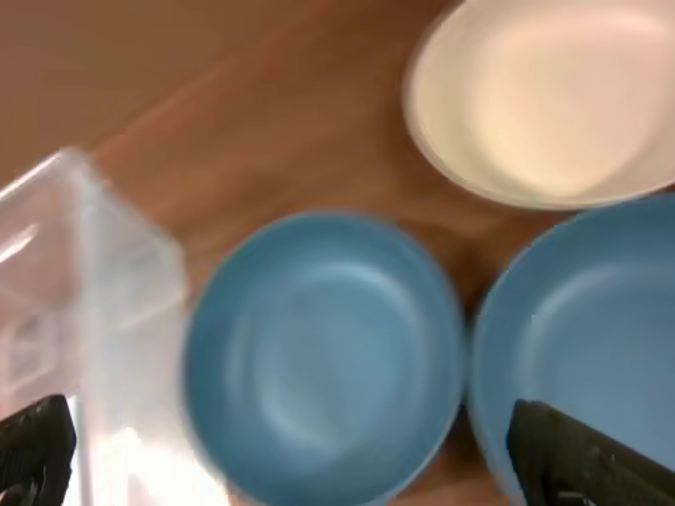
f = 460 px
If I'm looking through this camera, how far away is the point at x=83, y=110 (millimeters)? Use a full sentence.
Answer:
Measured from the camera, the point at x=83, y=110 is 492 millimeters away.
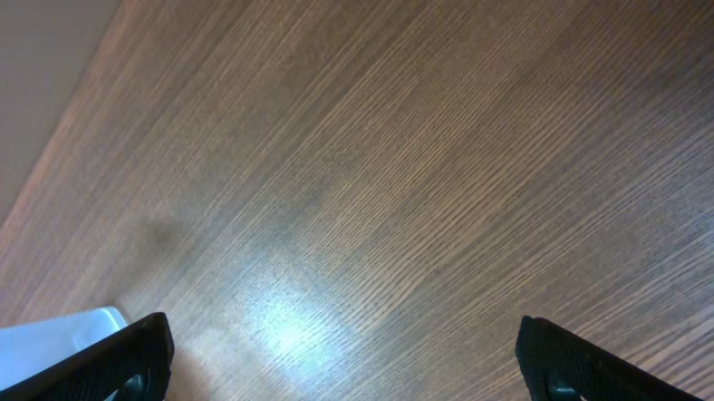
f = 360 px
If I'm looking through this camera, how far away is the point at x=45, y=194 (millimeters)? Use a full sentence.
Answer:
Measured from the camera, the point at x=45, y=194 is 401 millimeters away.
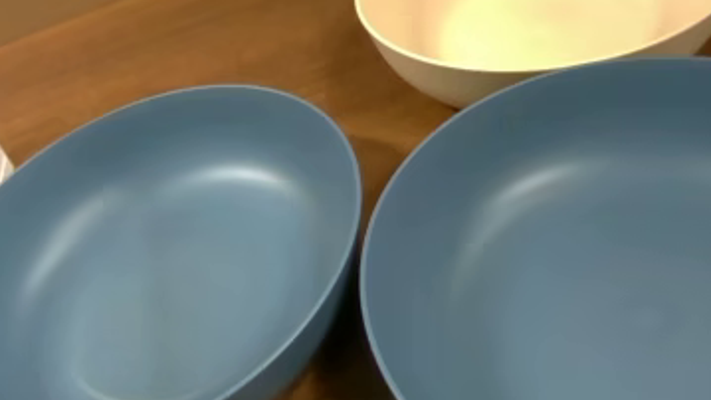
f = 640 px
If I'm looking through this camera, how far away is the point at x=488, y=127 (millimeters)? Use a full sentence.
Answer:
Measured from the camera, the point at x=488, y=127 is 277 millimeters away.
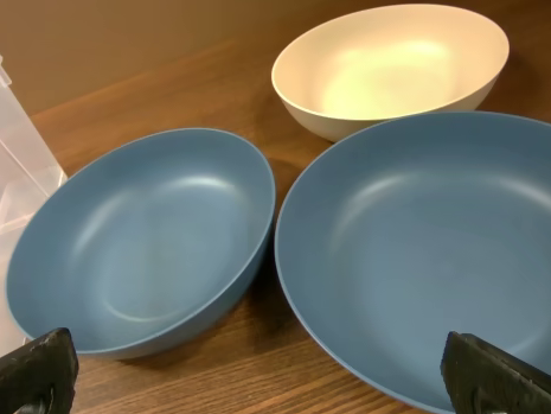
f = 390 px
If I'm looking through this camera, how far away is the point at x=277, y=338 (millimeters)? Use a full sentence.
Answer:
Measured from the camera, the point at x=277, y=338 is 237 millimeters away.
